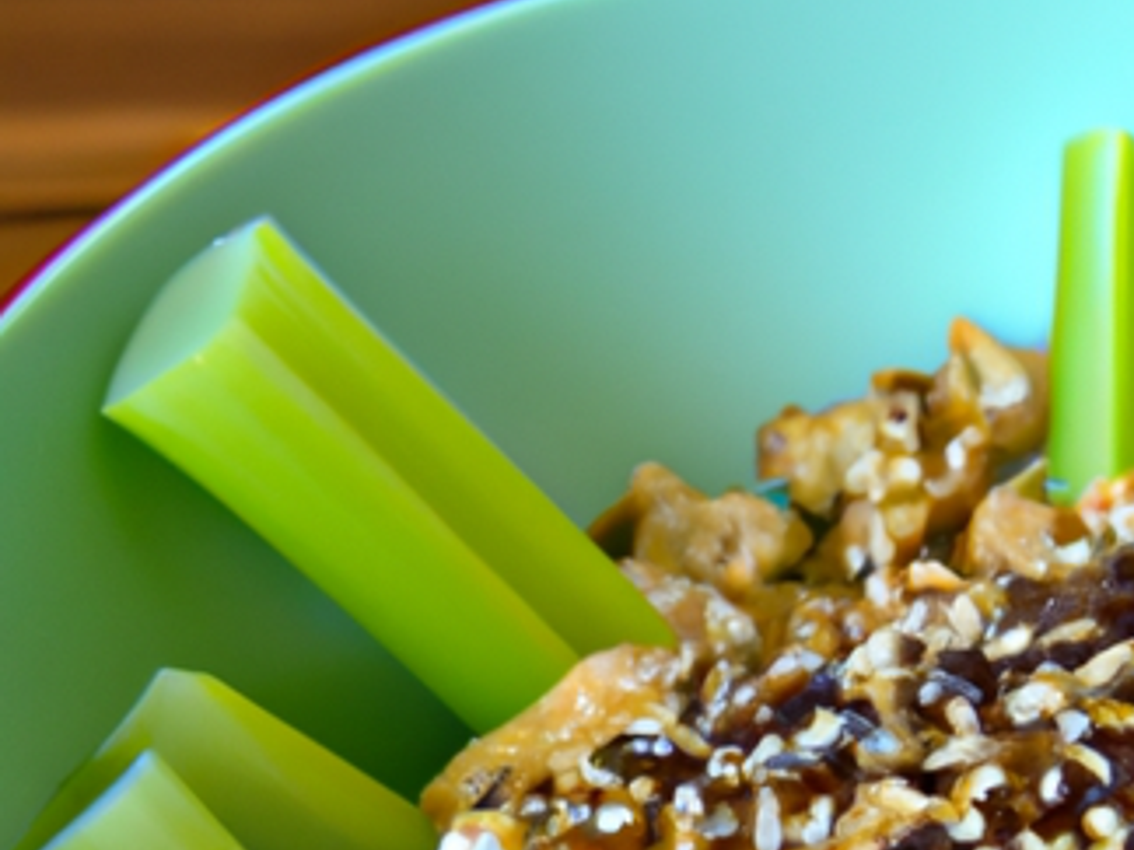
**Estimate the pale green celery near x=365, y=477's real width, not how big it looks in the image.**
0.8 inches.

